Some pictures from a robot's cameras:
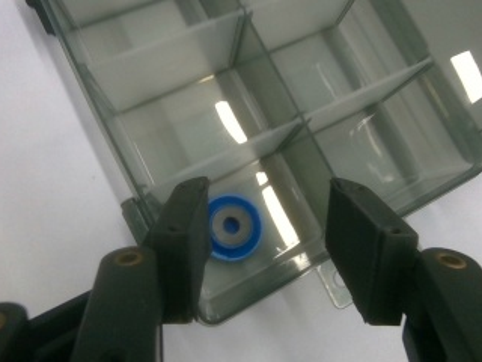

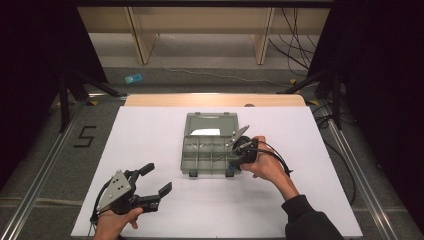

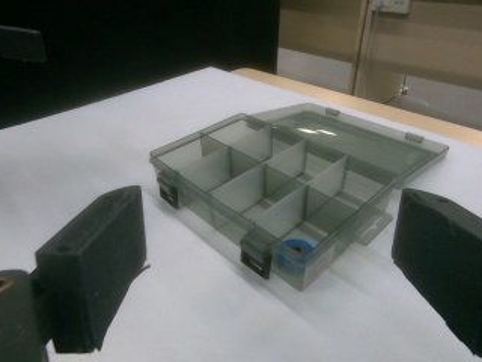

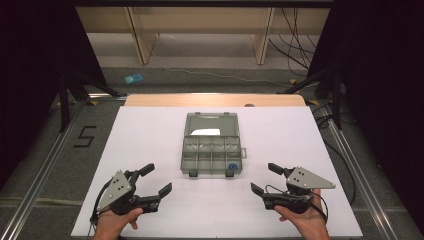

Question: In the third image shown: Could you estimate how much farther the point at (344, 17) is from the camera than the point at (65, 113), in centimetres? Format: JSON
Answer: {"result_cm": 111.5}

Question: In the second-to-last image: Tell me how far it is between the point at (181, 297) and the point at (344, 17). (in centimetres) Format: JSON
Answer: {"result_cm": 175.1}

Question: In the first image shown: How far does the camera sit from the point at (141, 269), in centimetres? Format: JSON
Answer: {"result_cm": 6.4}

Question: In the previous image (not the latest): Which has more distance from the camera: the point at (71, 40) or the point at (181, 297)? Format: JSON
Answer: {"result": "point at (71, 40)"}

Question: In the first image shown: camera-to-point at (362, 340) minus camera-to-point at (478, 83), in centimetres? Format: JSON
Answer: {"result_cm": -3.2}

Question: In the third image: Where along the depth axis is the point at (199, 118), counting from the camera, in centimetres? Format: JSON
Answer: {"result_cm": 48.7}

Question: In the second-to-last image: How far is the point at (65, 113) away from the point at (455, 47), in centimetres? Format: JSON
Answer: {"result_cm": 152.2}

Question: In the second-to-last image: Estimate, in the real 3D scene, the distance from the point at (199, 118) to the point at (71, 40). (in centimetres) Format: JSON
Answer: {"result_cm": 46.6}

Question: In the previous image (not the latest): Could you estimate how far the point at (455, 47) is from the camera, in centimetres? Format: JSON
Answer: {"result_cm": 136.6}

